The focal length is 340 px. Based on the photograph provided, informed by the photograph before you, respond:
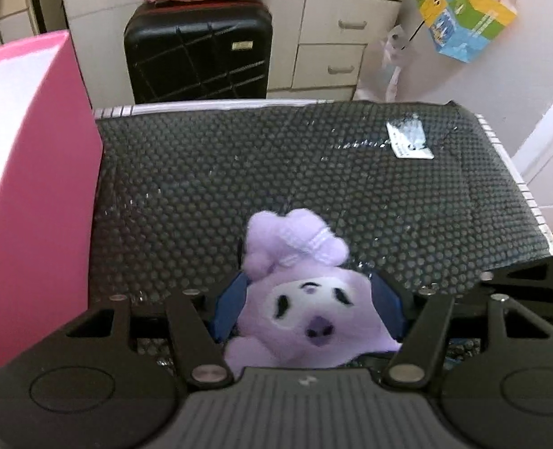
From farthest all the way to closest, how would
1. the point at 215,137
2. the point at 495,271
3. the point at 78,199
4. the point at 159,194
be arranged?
the point at 215,137 > the point at 159,194 > the point at 78,199 > the point at 495,271

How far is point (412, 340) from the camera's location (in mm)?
73

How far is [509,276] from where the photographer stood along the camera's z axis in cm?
15.1

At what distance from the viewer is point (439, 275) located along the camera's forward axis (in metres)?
0.22

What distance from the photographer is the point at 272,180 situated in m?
0.25

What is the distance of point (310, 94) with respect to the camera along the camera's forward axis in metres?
1.20

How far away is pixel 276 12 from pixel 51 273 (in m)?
0.98

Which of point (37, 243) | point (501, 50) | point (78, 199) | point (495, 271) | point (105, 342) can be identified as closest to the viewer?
point (105, 342)

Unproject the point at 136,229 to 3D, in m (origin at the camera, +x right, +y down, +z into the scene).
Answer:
(-0.098, 0.005, 0.220)

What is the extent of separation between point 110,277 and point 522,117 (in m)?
0.80

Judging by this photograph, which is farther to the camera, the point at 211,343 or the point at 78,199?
the point at 78,199

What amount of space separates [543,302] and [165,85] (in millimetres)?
822

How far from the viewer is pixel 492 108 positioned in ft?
2.17

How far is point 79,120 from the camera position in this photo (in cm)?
19.2

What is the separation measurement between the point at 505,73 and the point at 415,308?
775 mm

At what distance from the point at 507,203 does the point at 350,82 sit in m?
1.05

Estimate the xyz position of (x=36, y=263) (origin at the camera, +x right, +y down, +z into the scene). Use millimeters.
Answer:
(-112, 21, 127)

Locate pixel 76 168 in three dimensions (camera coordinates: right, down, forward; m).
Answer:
(-0.130, -0.033, 0.188)

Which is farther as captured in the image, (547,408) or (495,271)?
(495,271)

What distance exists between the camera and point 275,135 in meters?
0.28

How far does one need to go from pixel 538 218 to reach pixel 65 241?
41.0cm

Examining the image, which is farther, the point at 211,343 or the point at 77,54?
the point at 77,54

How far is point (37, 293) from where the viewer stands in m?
0.12
